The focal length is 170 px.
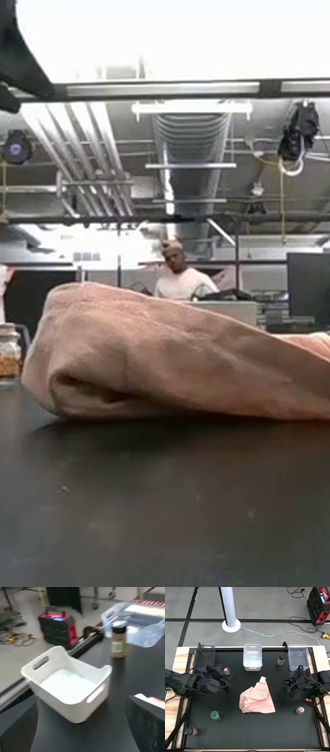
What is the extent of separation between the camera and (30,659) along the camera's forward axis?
2.085 m

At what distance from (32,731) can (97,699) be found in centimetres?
28.9

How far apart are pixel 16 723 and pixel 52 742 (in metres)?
0.306

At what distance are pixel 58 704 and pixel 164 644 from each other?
15.85 inches

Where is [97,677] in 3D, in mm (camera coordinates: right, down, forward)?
(38, 20, 427)

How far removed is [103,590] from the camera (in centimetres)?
342.8

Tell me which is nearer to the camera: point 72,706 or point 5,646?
point 72,706

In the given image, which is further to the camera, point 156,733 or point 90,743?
point 90,743

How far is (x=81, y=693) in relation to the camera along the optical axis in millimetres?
435

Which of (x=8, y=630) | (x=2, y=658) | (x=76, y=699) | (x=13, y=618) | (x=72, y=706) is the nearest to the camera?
(x=72, y=706)

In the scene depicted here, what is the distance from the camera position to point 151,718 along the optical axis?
0.080 meters

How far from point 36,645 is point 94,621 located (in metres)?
0.972

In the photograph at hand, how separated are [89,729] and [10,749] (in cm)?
31.3

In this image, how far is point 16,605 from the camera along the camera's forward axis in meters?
3.427

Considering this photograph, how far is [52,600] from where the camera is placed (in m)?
3.280

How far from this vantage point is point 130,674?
1.556ft

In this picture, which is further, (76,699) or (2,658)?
(2,658)

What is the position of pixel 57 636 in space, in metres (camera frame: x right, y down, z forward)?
(-0.320, -0.421, 2.124)

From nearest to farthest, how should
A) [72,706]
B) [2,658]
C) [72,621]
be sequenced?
[72,706]
[72,621]
[2,658]

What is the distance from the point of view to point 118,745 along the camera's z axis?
0.328 metres

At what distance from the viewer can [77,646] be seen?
58.6 centimetres

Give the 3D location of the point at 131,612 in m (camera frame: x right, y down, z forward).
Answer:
(0.197, -0.233, 0.703)

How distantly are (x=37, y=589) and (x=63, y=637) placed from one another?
10.323 ft
